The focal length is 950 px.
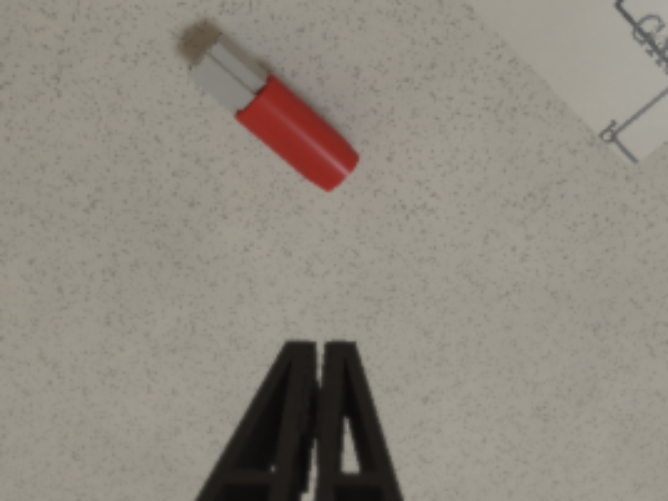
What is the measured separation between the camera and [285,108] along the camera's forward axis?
0.762 feet

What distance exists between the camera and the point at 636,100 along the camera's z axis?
0.235 meters

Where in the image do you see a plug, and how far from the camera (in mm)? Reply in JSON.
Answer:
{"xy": [275, 113], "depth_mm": 232}

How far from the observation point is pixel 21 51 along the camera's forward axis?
24.0cm

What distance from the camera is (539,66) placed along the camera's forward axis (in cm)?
23.2

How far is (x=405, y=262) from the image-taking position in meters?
0.267

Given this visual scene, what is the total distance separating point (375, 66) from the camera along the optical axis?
0.236 m

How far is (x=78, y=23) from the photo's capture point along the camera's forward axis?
0.235 metres
